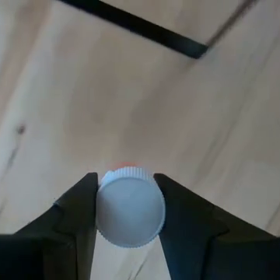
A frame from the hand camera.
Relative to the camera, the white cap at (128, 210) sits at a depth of 88 millimetres.
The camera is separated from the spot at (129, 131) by 188 millimetres.
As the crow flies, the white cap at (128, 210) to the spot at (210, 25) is 150 millimetres.
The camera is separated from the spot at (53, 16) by 182 millimetres.
